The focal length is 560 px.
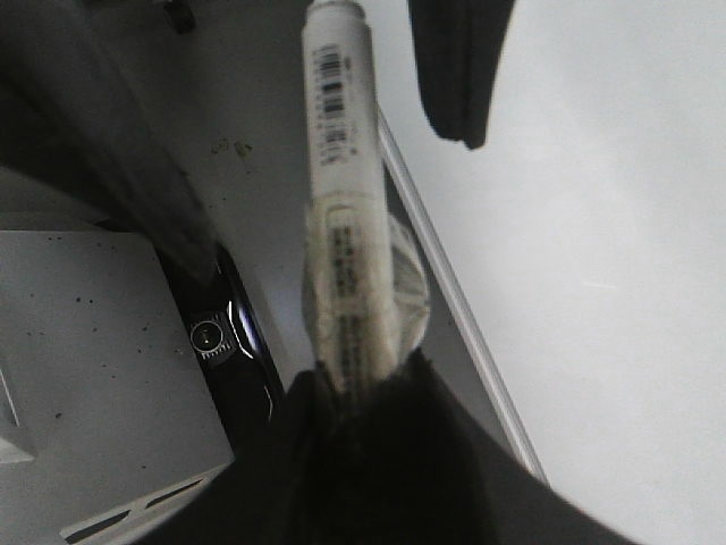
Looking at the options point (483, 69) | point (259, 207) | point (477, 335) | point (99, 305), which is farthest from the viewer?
point (259, 207)

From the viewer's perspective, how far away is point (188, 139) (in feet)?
3.638

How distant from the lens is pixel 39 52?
0.289 ft

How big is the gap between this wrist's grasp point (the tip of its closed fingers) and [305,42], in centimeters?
8.0

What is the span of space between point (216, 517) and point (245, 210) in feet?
3.451

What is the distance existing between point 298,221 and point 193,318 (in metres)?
0.302

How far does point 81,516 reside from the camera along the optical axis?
0.517 meters

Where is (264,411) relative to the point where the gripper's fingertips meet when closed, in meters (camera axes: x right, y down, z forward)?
(-0.161, 0.221, 0.816)

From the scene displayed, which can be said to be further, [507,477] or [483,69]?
[483,69]

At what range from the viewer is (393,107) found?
1.349 ft

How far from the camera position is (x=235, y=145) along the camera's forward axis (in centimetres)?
111.3

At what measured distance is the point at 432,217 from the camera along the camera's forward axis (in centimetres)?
40.5

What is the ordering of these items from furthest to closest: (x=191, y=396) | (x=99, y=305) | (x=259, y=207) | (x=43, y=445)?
(x=259, y=207), (x=191, y=396), (x=99, y=305), (x=43, y=445)

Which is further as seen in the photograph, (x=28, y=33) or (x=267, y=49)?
(x=267, y=49)

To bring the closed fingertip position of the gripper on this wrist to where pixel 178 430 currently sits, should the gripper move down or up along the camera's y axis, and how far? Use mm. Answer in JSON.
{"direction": "down", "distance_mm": 187}

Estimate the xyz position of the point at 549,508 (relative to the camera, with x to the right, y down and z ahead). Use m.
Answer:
(0.023, 0.030, 0.067)

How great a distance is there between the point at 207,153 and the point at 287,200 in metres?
0.184

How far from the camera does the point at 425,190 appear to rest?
0.405 m

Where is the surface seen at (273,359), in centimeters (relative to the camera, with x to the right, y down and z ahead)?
(-16.1, 18.7, 105.0)

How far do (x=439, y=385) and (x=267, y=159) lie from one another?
41.33 inches

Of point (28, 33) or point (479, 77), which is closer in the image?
point (28, 33)

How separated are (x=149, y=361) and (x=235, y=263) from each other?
1.225ft

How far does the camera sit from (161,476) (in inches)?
25.52

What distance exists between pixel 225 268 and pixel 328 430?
96.7 centimetres

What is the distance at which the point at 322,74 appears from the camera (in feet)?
0.381

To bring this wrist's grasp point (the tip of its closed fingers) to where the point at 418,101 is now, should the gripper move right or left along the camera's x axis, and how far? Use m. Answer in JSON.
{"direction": "right", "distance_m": 0.038}

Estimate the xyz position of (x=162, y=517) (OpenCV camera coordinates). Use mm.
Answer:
(-252, 329, 721)
